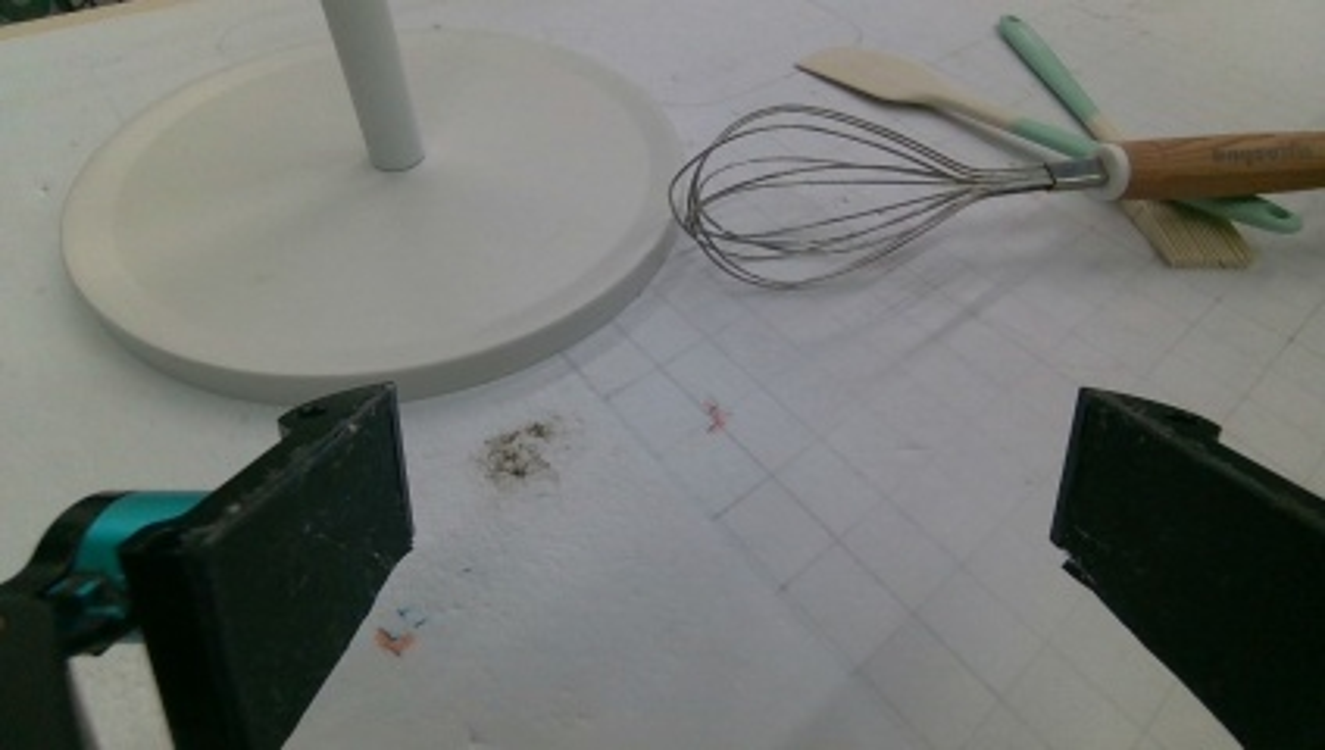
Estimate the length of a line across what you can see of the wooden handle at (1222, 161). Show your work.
True size ≈ 2.1 cm
Edges: (1221, 135), (1224, 194)
Apparent size = √((1224 − 1221)² + (194 − 135)²) = 59 px
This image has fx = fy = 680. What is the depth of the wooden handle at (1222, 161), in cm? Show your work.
Distance = focal length × true size / apparent size = 680 × 2.1 / 59 = 24.2 cm
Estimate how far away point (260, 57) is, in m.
0.285
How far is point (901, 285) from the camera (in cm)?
23.2
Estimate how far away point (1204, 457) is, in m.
0.071
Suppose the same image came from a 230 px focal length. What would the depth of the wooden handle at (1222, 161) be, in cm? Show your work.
Distance = focal length × true size / apparent size = 230 × 2.1 / 59 = 8.2 cm
